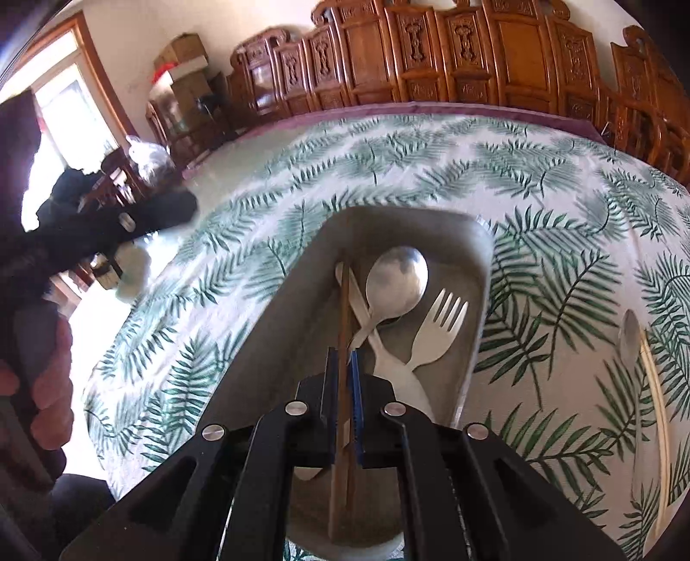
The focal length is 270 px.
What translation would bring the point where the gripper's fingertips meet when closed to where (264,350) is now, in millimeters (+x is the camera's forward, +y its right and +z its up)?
(27, -50, 0)

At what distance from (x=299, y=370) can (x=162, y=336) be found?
0.194 meters

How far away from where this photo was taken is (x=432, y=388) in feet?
0.492

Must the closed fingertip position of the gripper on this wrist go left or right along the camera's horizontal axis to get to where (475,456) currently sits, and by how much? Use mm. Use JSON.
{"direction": "right", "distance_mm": 35}

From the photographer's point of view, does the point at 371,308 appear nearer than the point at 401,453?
No

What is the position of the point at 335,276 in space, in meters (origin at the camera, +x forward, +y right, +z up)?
(0.214, -0.007, 0.012)

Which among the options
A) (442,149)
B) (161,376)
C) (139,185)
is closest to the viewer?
(161,376)

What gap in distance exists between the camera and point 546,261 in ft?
0.585

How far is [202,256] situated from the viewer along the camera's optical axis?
0.329 m

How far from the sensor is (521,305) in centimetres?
16.5

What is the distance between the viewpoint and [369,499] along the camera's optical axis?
118 mm

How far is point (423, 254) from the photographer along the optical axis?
20.0 centimetres

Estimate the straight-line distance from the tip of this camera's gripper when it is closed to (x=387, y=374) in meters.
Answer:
0.033

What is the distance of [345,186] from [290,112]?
1.342 m

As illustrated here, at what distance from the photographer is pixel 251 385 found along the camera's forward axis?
0.486 feet

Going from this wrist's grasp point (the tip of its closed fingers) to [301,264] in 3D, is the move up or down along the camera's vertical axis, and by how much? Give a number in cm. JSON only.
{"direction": "up", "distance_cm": 5.5}

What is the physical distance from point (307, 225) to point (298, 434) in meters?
0.256

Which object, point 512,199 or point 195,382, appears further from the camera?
point 512,199

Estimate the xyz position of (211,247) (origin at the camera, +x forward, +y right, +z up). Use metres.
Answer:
(0.338, -0.186, 0.062)

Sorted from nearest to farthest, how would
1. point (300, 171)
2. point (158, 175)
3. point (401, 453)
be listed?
point (401, 453), point (300, 171), point (158, 175)

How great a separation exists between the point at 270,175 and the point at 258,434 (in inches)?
18.19

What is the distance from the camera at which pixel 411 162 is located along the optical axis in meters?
0.330

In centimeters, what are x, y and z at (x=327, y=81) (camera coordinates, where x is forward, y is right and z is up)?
(104.8, -8.0, 107.1)

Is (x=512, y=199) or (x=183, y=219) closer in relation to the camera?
(x=183, y=219)

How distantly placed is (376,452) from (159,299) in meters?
0.358

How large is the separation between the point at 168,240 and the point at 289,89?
4.231 ft

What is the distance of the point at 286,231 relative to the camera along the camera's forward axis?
0.990 feet
